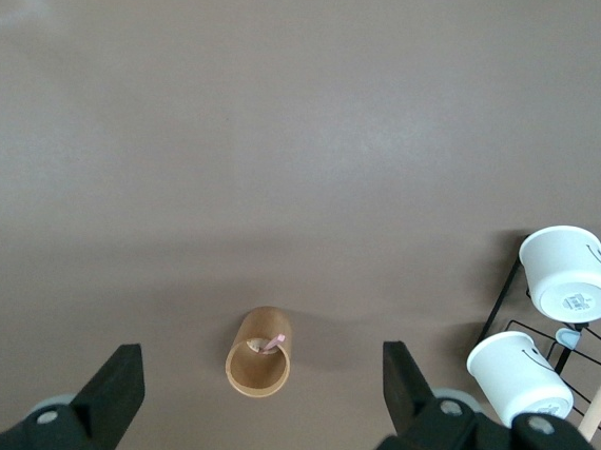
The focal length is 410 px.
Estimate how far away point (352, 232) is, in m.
0.633
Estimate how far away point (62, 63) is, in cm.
63.6
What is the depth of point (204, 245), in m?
0.644
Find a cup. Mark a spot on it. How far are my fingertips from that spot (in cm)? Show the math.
Where the fingertips would meet: at (264, 347), depth ≈ 16.4 cm
Cup: at (517, 380), depth ≈ 48.9 cm
Ahead = object depth - fingertip depth = 48.9 - 16.4 = 32.5 cm
Right of the fingertips ≈ 28.4 cm
Down from the fingertips ≈ 16.1 cm
Straight-line distance = sqrt(ahead^2 + right^2 + down^2) = sqrt(32.5^2 + 28.4^2 + 16.1^2) = 46.1 cm
